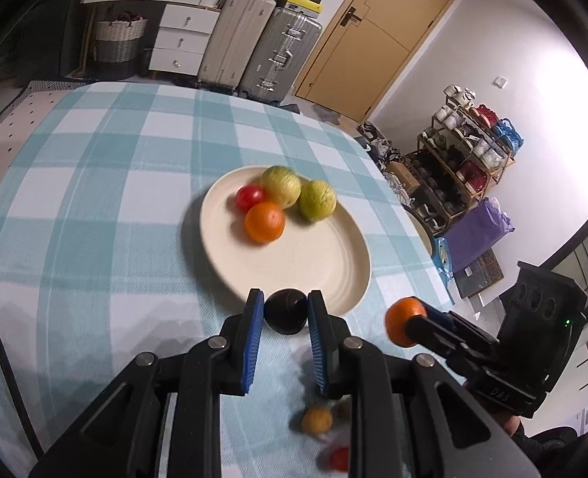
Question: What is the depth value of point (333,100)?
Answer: The depth is 2.112 m.

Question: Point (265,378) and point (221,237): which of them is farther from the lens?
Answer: Probably point (221,237).

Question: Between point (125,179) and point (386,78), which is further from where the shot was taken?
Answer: That would be point (386,78).

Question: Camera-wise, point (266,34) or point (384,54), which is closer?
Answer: Point (266,34) is closest.

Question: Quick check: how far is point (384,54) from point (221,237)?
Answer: Best guess: 2.508 m.

